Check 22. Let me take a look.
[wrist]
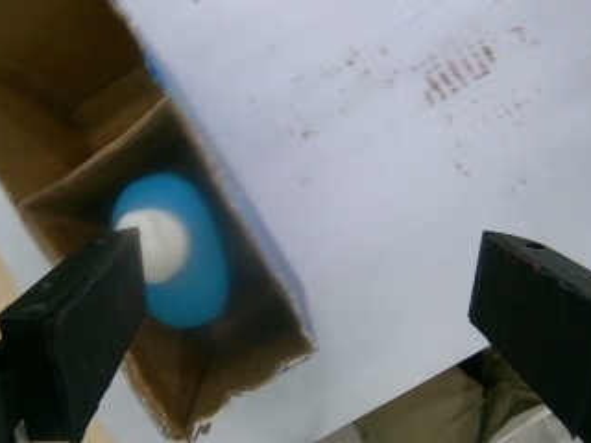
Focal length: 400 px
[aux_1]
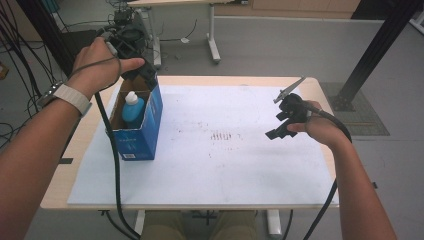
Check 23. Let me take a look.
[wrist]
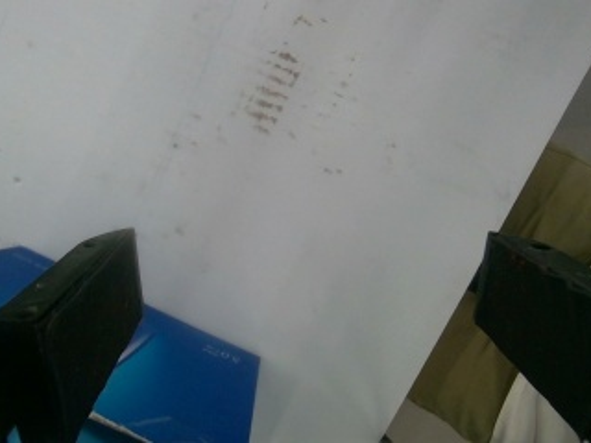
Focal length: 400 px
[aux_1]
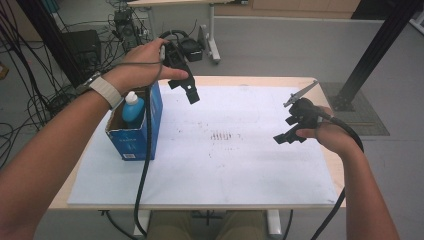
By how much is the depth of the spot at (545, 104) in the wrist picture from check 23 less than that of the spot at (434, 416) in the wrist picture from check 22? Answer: 12.3 cm.
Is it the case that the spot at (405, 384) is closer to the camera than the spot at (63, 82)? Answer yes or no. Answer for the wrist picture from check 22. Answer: No.
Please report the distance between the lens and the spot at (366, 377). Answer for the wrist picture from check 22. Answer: About 38.4 cm.
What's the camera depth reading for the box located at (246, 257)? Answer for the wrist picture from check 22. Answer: About 35.8 cm.
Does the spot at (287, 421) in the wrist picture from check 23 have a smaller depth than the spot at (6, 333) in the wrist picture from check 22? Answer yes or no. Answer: No.
